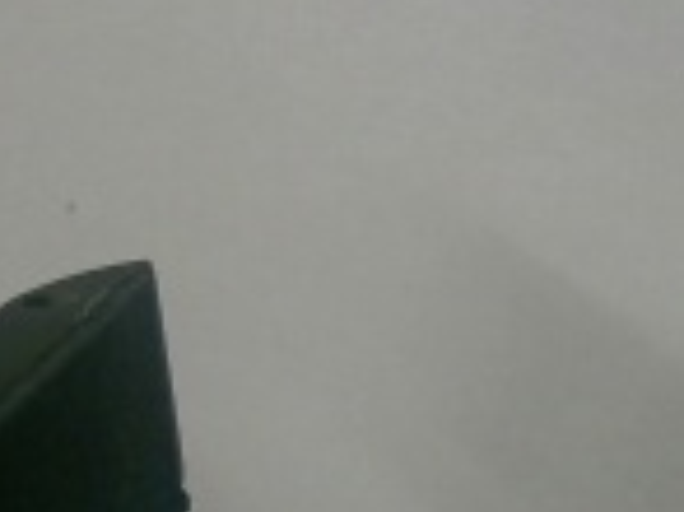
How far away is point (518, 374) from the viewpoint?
0.452 feet

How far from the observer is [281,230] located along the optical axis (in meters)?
0.169

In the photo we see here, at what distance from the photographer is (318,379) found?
15.2cm

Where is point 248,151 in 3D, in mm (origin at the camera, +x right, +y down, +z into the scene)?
(-15, -18, 181)

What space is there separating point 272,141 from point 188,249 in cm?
2.3

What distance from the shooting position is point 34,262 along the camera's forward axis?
190 mm

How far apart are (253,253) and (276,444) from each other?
34 millimetres

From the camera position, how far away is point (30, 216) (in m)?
0.197

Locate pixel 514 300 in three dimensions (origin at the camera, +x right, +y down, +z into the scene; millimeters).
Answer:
(25, 6, 144)

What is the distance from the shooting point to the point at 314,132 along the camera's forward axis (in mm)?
177

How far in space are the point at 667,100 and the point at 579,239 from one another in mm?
27

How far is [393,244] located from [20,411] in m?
0.088

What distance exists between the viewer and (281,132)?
18.0cm

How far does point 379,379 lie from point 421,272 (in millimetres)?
18

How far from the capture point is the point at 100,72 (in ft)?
0.686

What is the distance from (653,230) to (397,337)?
0.040 metres

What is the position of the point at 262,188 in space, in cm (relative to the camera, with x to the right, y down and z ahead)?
(-1.2, -1.1, 17.5)

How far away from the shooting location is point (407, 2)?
0.183 m
